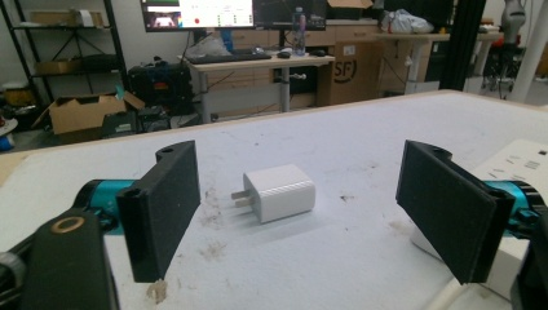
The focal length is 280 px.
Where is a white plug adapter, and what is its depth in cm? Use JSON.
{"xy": [278, 193], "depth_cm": 22.1}
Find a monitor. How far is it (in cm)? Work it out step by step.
Pixel: (169, 16)
Edge pixels: (144, 16), (252, 16)
Apparent span = 252 - 144 = 108 px
True span ≈ 59.2 cm
Depth = focal length * true span / apparent span = 280 * 59.2 / 108 = 153.5 cm
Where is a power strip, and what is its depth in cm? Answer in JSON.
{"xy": [518, 163], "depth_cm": 25.2}
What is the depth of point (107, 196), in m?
0.077
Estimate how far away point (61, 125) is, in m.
2.040
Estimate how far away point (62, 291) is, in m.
0.046
